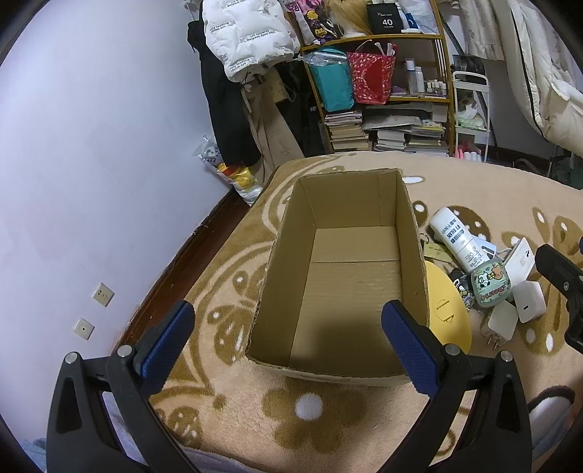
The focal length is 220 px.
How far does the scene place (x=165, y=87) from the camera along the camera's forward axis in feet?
2.72

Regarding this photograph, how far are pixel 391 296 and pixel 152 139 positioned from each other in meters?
1.14

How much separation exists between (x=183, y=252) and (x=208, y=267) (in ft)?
2.61

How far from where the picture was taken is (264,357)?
0.20m

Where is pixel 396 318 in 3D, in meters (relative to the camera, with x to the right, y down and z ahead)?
(0.049, 0.037, 0.088)

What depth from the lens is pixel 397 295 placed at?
26.3 centimetres

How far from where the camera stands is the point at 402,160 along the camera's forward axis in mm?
471

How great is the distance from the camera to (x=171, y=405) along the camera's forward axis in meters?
0.24

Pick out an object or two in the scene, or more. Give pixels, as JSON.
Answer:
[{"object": "wall", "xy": [91, 146]}]

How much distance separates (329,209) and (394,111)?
968mm

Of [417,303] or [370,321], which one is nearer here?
[417,303]

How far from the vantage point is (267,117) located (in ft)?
3.32

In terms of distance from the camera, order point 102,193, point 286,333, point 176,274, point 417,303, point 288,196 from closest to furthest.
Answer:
point 417,303 < point 286,333 < point 288,196 < point 102,193 < point 176,274

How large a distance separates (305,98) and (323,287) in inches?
44.58

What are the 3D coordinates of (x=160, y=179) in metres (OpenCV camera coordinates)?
(-0.631, -0.286, 0.959)

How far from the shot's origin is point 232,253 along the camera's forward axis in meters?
0.45

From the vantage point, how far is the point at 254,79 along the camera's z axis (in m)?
0.85

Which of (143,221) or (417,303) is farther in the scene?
(143,221)
